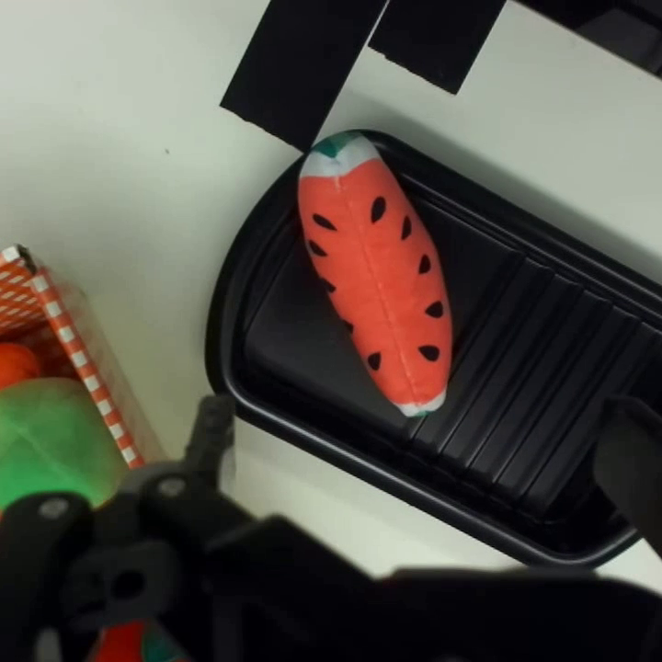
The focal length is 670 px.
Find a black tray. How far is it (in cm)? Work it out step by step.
Location: (576, 334)
Opposite edges: (391, 493), (542, 221)
Span in the image = √((542 − 391)² + (493 − 221)²) = 311 px
Physical span ≈ 15.2 cm
Distance from the camera = focal length × physical span / span in the image = 670 × 15.2 / 311 = 32.7 cm
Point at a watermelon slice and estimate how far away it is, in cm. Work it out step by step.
Location: (367, 240)
Opposite edges: (331, 300), (434, 245)
Span in the image = √((434 − 331)² + (300 − 245)²) = 117 px
Physical span ≈ 5.2 cm
Distance from the camera = focal length × physical span / span in the image = 670 × 5.2 / 117 = 29.8 cm
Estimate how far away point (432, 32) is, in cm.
32.4
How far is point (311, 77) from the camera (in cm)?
32.9
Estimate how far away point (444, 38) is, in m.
0.325
